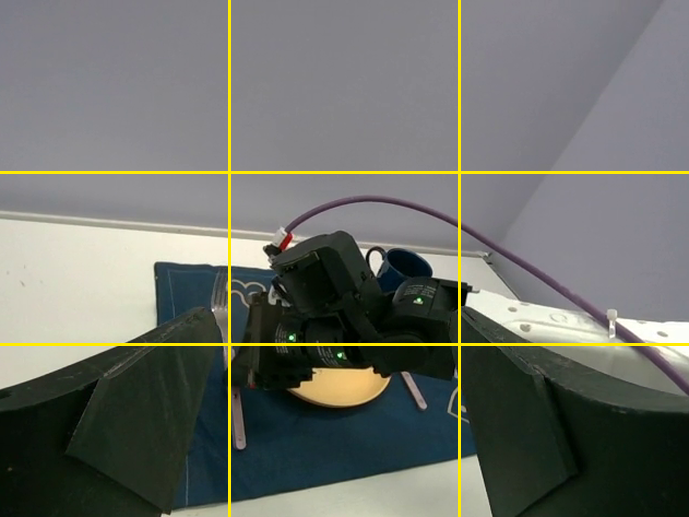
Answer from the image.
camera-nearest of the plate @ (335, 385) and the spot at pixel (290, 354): spot at pixel (290, 354)
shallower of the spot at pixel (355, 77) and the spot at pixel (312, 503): spot at pixel (312, 503)
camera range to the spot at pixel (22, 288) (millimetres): 534
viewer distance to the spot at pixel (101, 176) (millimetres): 665
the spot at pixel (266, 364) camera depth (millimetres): 423
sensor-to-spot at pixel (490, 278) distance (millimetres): 1003
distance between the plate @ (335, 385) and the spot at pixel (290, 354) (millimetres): 190
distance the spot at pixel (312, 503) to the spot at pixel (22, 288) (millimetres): 441
